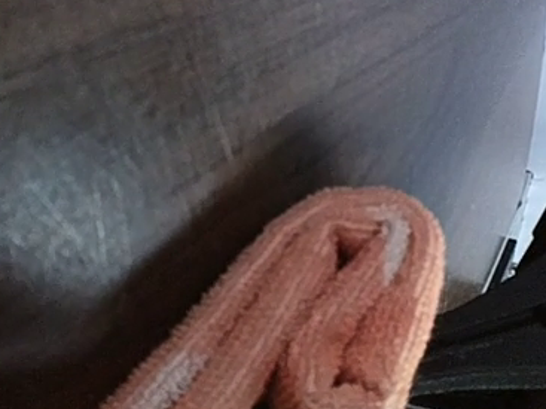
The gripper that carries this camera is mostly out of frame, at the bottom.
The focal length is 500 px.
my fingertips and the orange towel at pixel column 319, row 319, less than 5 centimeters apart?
Yes
